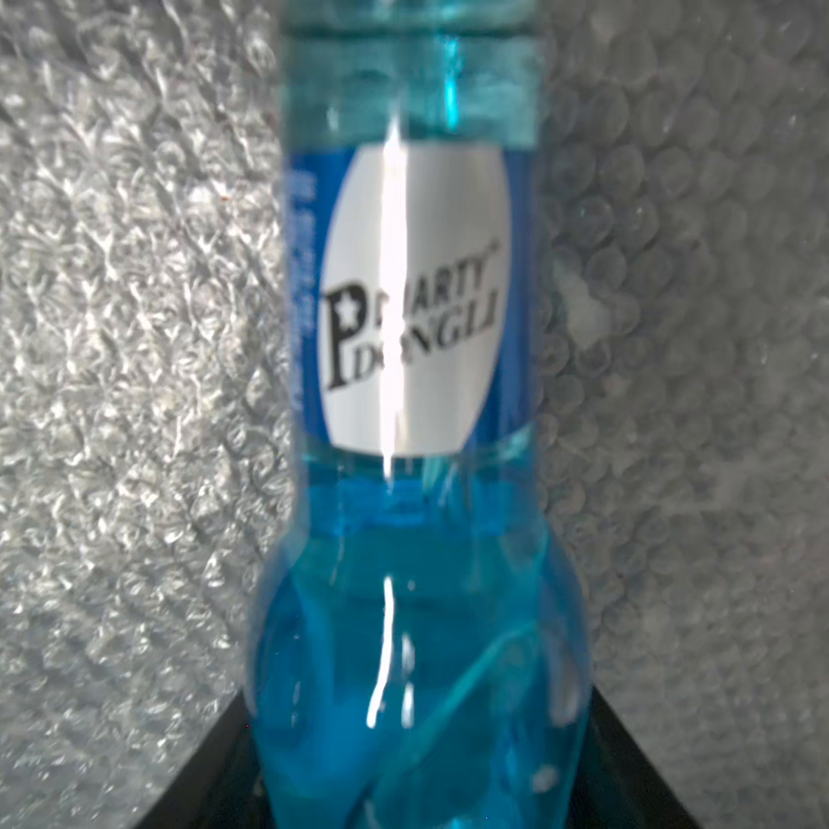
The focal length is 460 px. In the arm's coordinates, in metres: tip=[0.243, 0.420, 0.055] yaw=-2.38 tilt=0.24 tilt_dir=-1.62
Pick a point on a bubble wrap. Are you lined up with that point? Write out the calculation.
Bubble wrap: pixel (824, 306)
Spot straight below the gripper: (403, 562)
Gap right in the picture ≈ 0.119 m
Gap up in the picture ≈ 0.068 m
Picture right, in the arm's axes = (cos(yaw), sin(yaw)) = (cos(-2.38), sin(-2.38)) = (-0.724, -0.690)
Picture up, in the arm's axes = (-sin(yaw), cos(yaw)) = (0.690, -0.724)
Move = gap right · picture right + gap up · picture up = 0.119 · (-0.724, -0.690) + 0.068 · (0.690, -0.724) = (-0.039, -0.131) m
Goal = tip + move = (0.243, 0.420) + (-0.039, -0.131) = (0.204, 0.289) m
Distance to move = √((-0.039)² + (-0.131)²) = 0.137 m
Lined up (within 0.02 m)? 0.137 ≥ 0.02, so no
